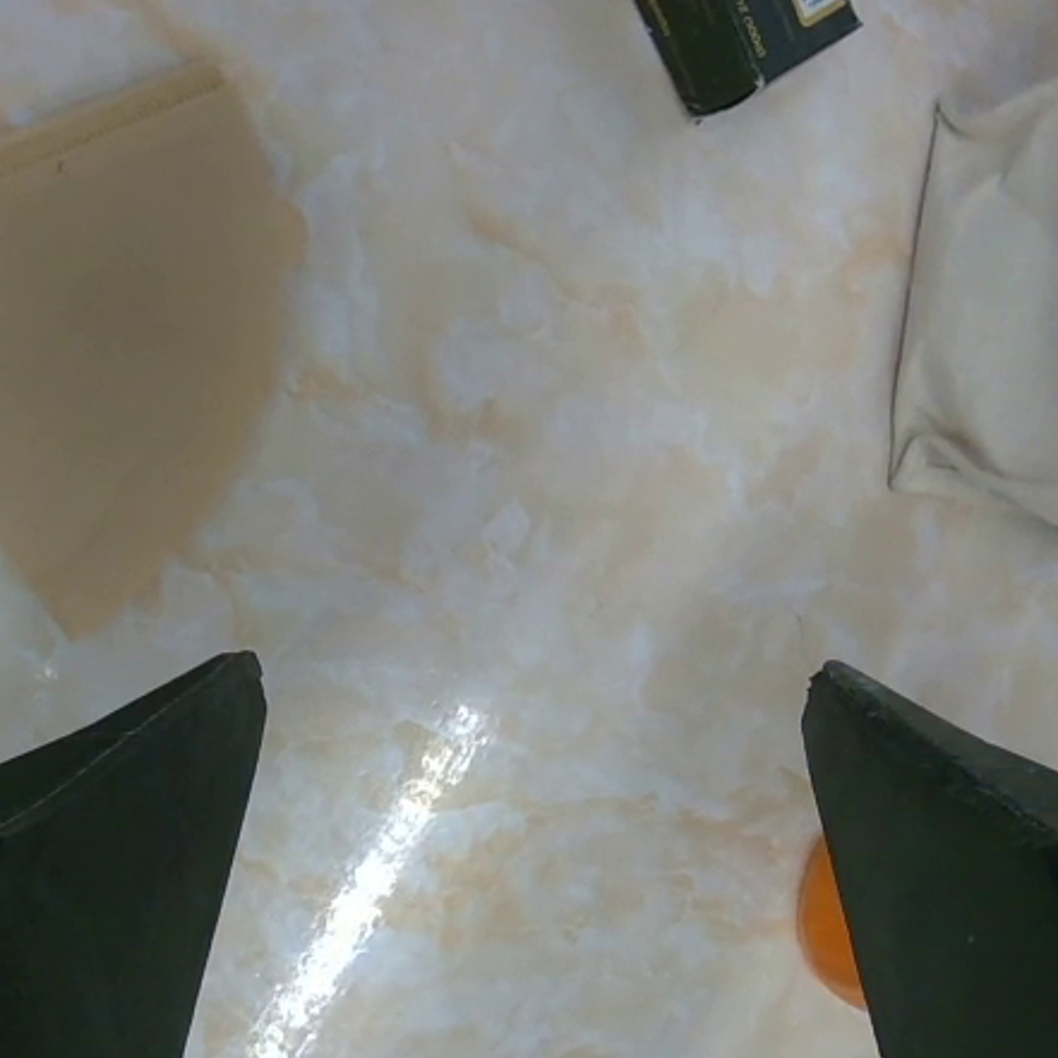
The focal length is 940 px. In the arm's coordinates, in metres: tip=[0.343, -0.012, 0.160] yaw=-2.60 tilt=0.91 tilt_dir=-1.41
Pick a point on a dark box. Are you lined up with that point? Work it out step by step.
Dark box: pixel (730, 41)
Going straight down, the gripper lands at: (322, 608)
Offset right in the picture ≈ 0.113 m
Offset up in the picture ≈ 0.168 m
Picture right, in the arm's axes = (cos(yaw), sin(yaw)) = (cos(-2.60), sin(-2.60)) = (-0.857, -0.516)
Picture up, in the arm's axes = (-sin(yaw), cos(yaw)) = (0.516, -0.857)
Move = offset right · picture right + offset up · picture up = 0.113 · (-0.857, -0.516) + 0.168 · (0.516, -0.857) = (-0.010, -0.202) m
New position = tip + move = (0.343, -0.012) + (-0.010, -0.202) = (0.333, -0.214) m
Length of the move = √((-0.010)² + (-0.202)²) = 0.202 m
Lined up (within 0.02 m)? 0.202 ≥ 0.02, so no
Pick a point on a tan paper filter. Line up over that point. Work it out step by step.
Tan paper filter: pixel (63, 301)
Going straight down, the gripper lands at: (322, 608)
Offset right in the picture ≈ -0.068 m
Offset up in the picture ≈ 0.083 m
Picture right, in the arm's axes = (cos(yaw), sin(yaw)) = (cos(-2.60), sin(-2.60)) = (-0.857, -0.516)
Picture up, in the arm's axes = (-sin(yaw), cos(yaw)) = (0.516, -0.857)
Move = offset right · picture right + offset up · picture up = -0.068 · (-0.857, -0.516) + 0.083 · (0.516, -0.857) = (0.101, -0.036) m
New position = tip + move = (0.343, -0.012) + (0.101, -0.036) = (0.444, -0.048) m
Length of the move = √(0.101² + (-0.036)²) = 0.107 m
Already lined up (within 0.02 m)? 0.107 ≥ 0.02, so no
